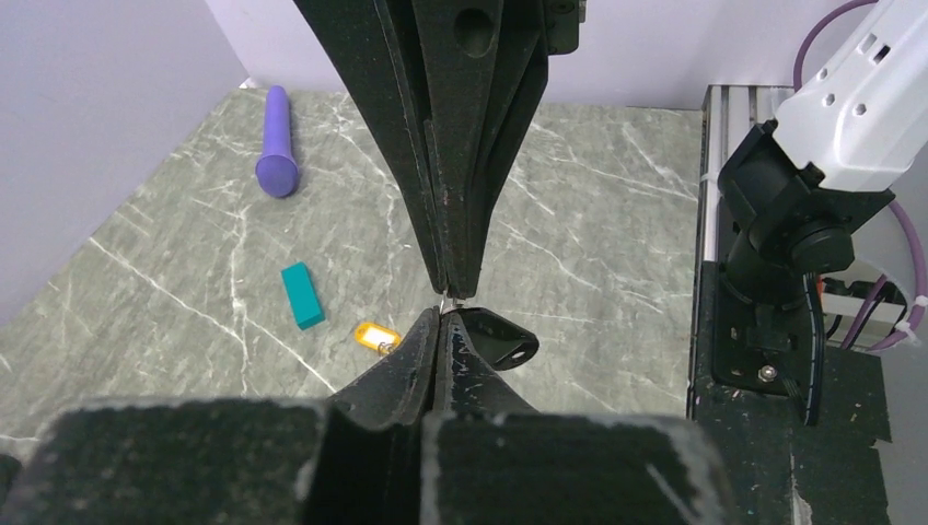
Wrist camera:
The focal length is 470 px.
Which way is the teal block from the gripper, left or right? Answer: Left for the teal block.
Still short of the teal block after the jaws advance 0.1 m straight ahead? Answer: Yes
